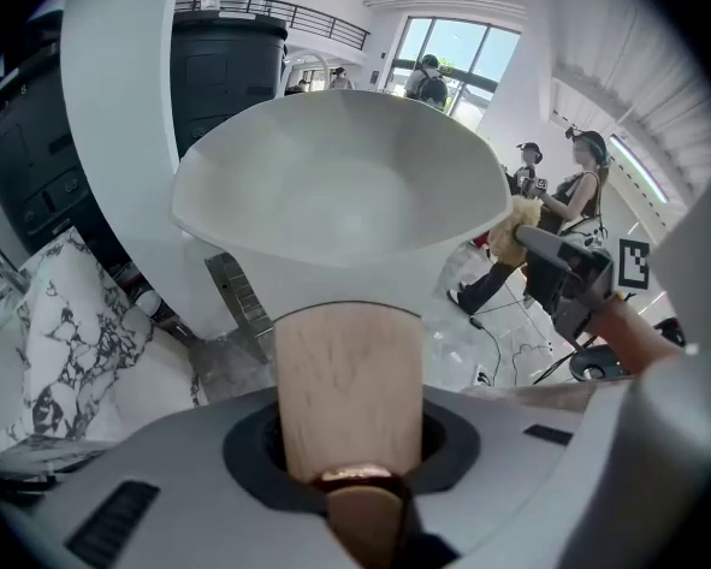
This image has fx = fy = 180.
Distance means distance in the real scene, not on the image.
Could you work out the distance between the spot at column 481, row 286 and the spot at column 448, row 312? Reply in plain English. I'd say 0.35 m.
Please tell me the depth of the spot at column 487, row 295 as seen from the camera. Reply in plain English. It's roughly 1.32 m from the lens.
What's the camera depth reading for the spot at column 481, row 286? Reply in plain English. Close to 1.34 m.
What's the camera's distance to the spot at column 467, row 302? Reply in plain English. About 1.44 m.
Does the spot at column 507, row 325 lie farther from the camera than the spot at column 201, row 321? Yes
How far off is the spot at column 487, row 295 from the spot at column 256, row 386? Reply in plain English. Just about 1.73 m.
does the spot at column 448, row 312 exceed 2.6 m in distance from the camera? No
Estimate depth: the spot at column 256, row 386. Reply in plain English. 0.76 m, roughly.
